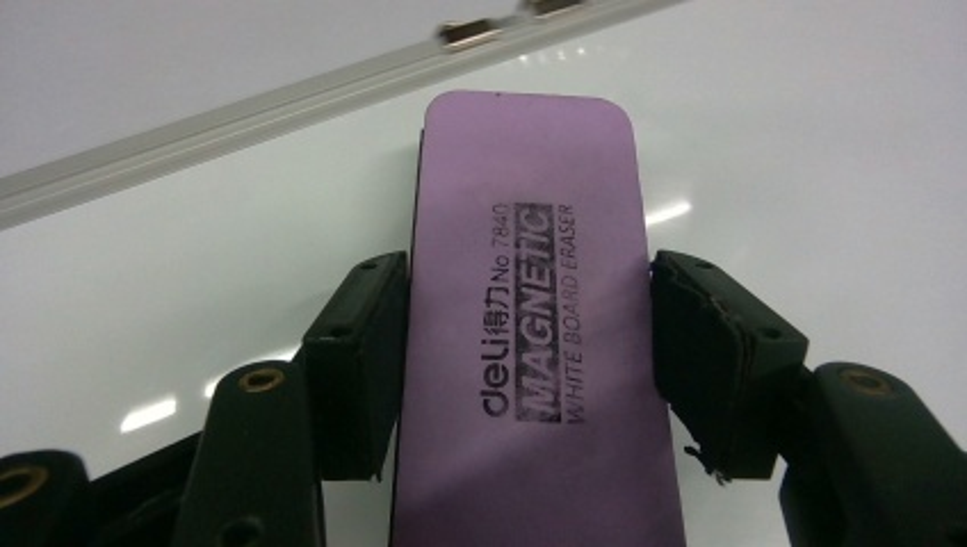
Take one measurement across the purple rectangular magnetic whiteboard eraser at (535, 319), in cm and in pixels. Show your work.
Real span ~ 4.3 cm
Endpoints: (411, 319), (648, 319)
Span in the image = 648 - 411 = 237 px
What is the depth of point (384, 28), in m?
0.184
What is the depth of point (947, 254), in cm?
13.8
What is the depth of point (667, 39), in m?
0.169
